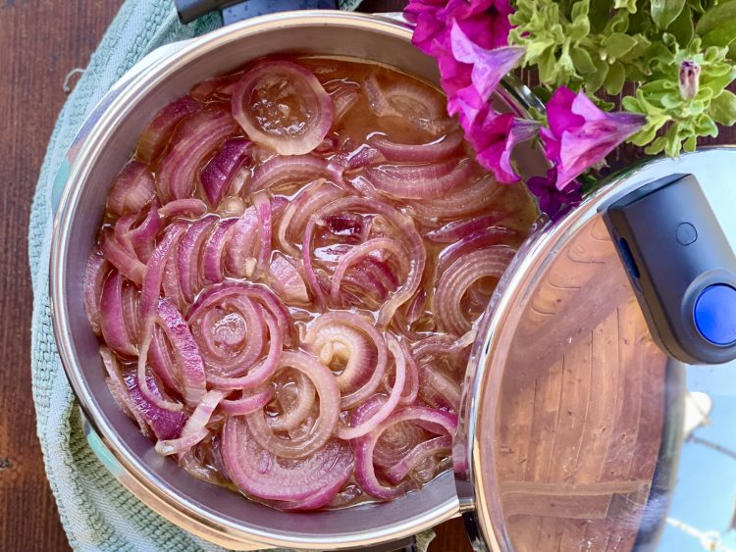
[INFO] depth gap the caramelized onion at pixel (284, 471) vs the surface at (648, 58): 13.0 cm
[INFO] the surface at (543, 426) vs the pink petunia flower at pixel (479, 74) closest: the pink petunia flower at pixel (479, 74)
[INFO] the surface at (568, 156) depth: 47.0 cm
